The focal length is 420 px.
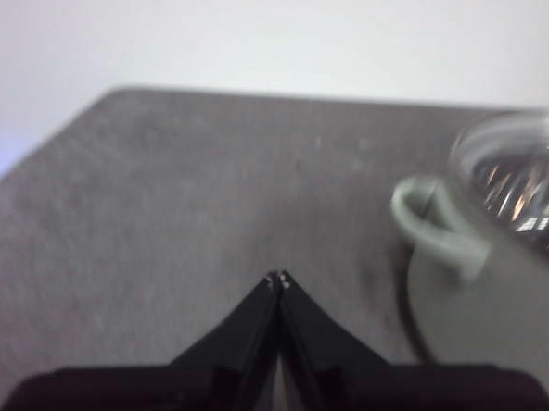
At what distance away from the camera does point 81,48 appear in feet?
2.471

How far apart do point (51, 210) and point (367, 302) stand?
0.326 meters

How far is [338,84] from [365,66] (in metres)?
0.056

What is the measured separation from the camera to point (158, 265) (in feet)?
1.222

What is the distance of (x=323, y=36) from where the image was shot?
0.717m

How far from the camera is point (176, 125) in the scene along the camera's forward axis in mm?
626

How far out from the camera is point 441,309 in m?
0.257

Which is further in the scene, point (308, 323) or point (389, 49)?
point (389, 49)

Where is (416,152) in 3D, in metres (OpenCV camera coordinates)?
(0.197, -0.074, 0.581)

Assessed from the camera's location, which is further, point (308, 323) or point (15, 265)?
point (15, 265)

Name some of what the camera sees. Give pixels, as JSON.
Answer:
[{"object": "handle", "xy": [434, 229]}]

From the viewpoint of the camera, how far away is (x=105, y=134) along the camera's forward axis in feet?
1.930

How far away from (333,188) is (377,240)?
0.101m

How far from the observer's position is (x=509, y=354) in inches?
8.40

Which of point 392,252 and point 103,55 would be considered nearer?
point 392,252

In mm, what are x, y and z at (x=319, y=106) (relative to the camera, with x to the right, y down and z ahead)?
(77, -170, 719)

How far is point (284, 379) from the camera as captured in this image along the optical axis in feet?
0.382

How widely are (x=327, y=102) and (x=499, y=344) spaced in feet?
1.906
